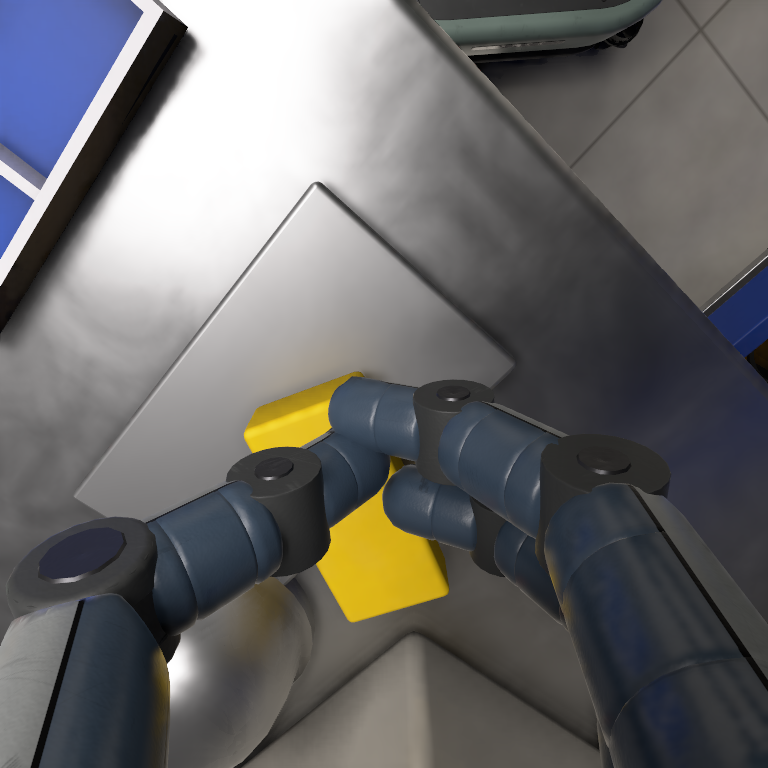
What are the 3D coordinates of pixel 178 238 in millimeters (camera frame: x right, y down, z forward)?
(-97, -68, 245)

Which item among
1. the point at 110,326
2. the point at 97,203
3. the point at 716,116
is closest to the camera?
the point at 97,203

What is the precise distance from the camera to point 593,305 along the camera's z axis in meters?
0.26

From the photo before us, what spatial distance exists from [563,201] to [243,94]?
0.15 metres

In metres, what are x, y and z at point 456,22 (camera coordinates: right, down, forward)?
(0.104, -0.519, 0.748)

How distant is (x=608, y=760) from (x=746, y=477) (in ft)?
0.96

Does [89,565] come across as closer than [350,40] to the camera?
Yes

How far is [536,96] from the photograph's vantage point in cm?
101.3

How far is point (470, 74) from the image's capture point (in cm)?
21.9

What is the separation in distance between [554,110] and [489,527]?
112.2cm

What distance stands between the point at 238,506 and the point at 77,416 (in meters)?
0.24

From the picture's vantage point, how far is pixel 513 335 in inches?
10.39

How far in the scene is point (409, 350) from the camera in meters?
0.25

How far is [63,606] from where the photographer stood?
0.07 meters

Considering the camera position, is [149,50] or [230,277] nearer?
[149,50]

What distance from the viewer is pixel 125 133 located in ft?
0.74

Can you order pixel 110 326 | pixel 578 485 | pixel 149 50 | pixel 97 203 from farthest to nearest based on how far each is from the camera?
pixel 110 326 > pixel 97 203 > pixel 149 50 > pixel 578 485

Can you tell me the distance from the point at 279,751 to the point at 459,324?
32.9cm

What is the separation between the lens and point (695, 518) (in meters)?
0.31

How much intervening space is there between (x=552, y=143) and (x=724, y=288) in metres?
0.46

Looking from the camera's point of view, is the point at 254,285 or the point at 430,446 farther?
the point at 254,285

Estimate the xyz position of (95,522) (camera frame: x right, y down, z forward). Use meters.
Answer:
(-0.048, 0.023, 0.086)

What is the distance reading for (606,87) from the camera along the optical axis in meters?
1.01
